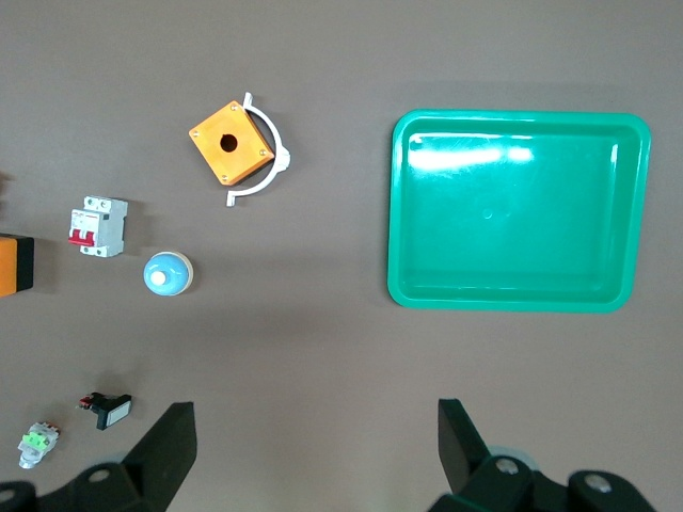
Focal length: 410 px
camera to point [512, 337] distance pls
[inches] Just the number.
23.3

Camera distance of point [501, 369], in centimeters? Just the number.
60.1

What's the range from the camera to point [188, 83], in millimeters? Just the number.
552

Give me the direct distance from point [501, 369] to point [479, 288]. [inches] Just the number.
5.0

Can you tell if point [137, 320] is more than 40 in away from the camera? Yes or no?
No

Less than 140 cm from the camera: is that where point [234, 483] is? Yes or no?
Yes

